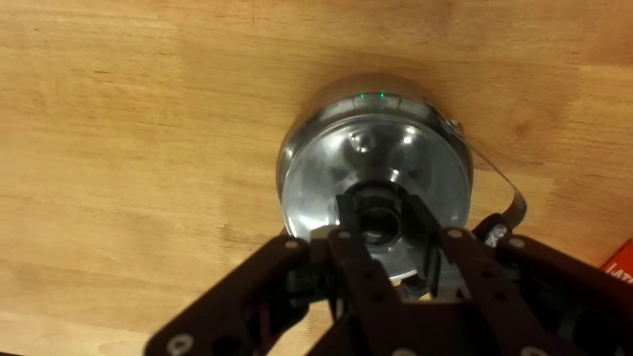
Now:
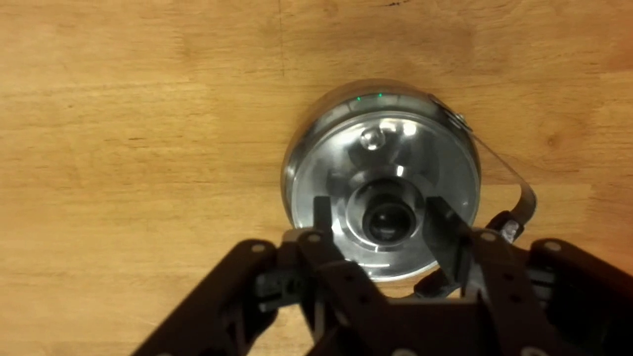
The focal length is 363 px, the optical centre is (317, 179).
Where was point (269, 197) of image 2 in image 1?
[231, 149]
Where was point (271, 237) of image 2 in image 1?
[231, 189]
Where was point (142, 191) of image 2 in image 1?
[106, 127]
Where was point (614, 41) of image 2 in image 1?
[600, 32]
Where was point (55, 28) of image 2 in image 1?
out of view
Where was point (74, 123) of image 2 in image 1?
[40, 48]
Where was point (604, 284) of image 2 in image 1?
on the gripper
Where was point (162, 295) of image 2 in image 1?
[123, 232]
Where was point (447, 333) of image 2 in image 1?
on the gripper
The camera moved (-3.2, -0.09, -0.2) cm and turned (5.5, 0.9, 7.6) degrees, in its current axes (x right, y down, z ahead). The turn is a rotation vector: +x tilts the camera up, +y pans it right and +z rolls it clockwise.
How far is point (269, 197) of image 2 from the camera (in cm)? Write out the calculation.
In image 1: (231, 149)
Lens distortion: small
Without the rotation = (231, 149) rotated by (-5.5, -0.9, -7.6) degrees = (224, 196)
Shift in x = 224 - 269 = -45 px
Pixels from centre = 224 - 317 = -93 px
Depth = (focal length × move right - pixels from centre × move ahead) / shift = (363 × (-3.2) - (-93) × (-0.2)) / (-45) = (-1161.6 - 18.6) / (-45) = -1180.2 / (-45) = 26.2 cm
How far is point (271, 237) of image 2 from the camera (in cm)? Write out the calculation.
In image 1: (231, 189)
Lens distortion: small
Without the rotation = (231, 189) rotated by (-5.5, -0.9, -7.6) degrees = (229, 236)
Shift in x = 229 - 271 = -42 px
Pixels from centre = 229 - 317 = -88 px
Depth = (focal length × move right - pixels from centre × move ahead) / shift = (363 × (-3.2) - (-88) × (-0.2)) / (-42) = (-1161.6 - 17.6) / (-42) = -1179.2 / (-42) = 28.1 cm
